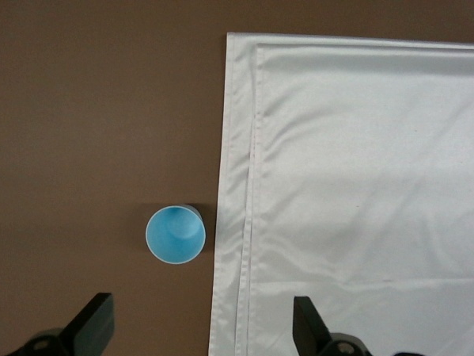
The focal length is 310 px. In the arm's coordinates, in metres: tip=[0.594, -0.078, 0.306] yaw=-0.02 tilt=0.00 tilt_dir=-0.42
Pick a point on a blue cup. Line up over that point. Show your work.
Blue cup: at (176, 229)
Spot straight below the gripper: (216, 216)
Error right in the image ~ -0.064 m
Error up in the image ~ -0.019 m
Image right, in the arm's axes = (cos(yaw), sin(yaw)) = (cos(-0.02), sin(-0.02)) = (1.000, -0.020)
Image up, in the arm's axes = (-sin(yaw), cos(yaw)) = (0.020, 1.000)
Move = error right * image right + error up * image up = -0.064 * (1.000, -0.020) + (-0.019) * (0.020, 1.000) = (-0.064, -0.018) m
Goal = tip + move = (0.594, -0.078) + (-0.064, -0.018) = (0.530, -0.096) m
Length of the move = sqrt((-0.064)**2 + (-0.018)**2) = 0.066 m
Lined up before moving (within 0.02 m)? 0.066 >= 0.02, so no
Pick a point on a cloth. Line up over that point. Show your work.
Cloth: at (346, 200)
Spot straight below the gripper: (216, 216)
Error right in the image ~ 0.199 m
Error up in the image ~ 0.022 m
Image right, in the arm's axes = (cos(yaw), sin(yaw)) = (cos(-0.02), sin(-0.02)) = (1.000, -0.020)
Image up, in the arm's axes = (-sin(yaw), cos(yaw)) = (0.020, 1.000)
Move = error right * image right + error up * image up = 0.199 * (1.000, -0.020) + 0.022 * (0.020, 1.000) = (0.199, 0.018) m
Goal = tip + move = (0.594, -0.078) + (0.199, 0.018) = (0.793, -0.060) m
Length of the move = sqrt(0.199**2 + 0.018**2) = 0.200 m
Lined up before moving (within 0.02 m)? 0.200 >= 0.02, so no
